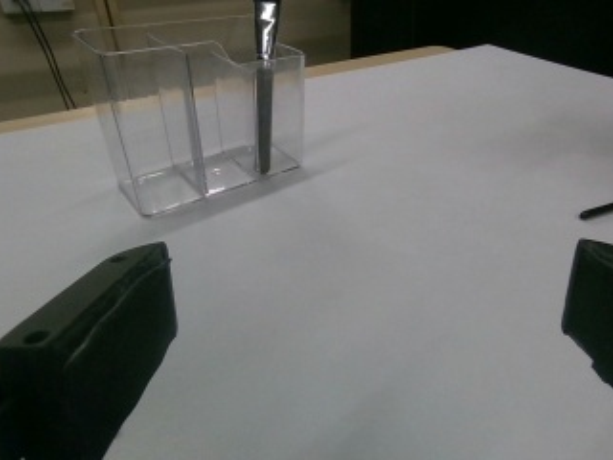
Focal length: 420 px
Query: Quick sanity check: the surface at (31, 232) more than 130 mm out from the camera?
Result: yes
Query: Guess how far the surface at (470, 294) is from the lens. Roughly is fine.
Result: Approximately 220 mm.
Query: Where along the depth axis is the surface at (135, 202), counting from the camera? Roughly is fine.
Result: About 271 mm.
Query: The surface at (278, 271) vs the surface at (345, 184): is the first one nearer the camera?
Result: yes
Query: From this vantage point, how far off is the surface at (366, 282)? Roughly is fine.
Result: Close to 227 mm.
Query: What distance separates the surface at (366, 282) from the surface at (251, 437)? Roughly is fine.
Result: roughly 100 mm
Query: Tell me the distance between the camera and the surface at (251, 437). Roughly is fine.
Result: 160 mm or so.
